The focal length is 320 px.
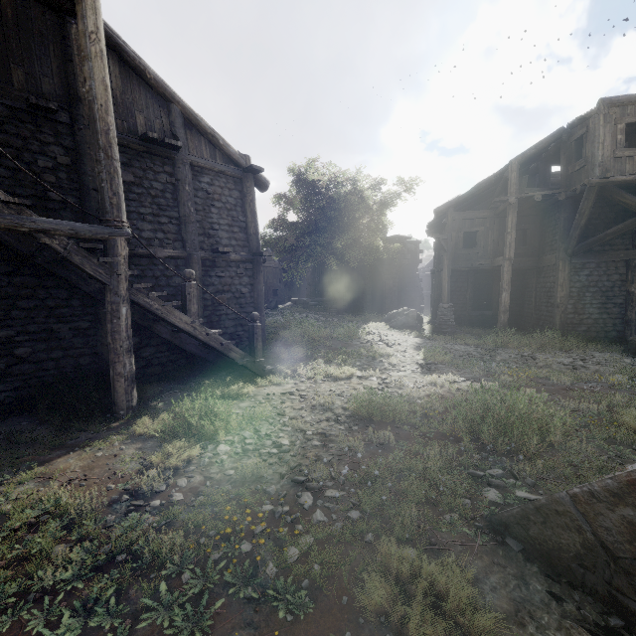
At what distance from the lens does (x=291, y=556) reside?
301cm

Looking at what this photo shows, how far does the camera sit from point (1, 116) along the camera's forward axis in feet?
21.9

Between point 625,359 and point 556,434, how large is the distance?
9268 mm

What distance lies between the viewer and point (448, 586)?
2600 mm

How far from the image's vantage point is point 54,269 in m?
7.21

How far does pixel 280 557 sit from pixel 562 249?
1706 centimetres

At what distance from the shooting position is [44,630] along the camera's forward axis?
2361 millimetres

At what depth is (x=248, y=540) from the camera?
3268 millimetres

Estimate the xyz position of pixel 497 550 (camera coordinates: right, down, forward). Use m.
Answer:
(1.75, 2.27, 3.11)

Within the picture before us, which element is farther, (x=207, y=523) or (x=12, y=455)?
(x=12, y=455)

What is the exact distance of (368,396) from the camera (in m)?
6.55

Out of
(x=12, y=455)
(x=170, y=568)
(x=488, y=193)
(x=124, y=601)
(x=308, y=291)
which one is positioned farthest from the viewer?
(x=308, y=291)

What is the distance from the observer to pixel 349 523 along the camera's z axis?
10.9ft

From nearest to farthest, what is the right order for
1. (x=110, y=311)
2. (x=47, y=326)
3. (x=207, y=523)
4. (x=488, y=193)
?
(x=207, y=523) → (x=110, y=311) → (x=47, y=326) → (x=488, y=193)

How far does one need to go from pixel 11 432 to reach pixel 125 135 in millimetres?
7358

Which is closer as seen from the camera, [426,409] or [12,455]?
[12,455]

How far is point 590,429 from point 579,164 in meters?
13.1

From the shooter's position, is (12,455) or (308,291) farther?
(308,291)

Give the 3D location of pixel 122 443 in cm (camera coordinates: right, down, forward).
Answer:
(-330, 212, 537)

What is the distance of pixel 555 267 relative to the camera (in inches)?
592

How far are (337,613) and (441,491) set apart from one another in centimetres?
179

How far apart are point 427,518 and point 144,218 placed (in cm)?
937

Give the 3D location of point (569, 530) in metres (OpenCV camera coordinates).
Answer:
(2.17, 1.83, 2.74)
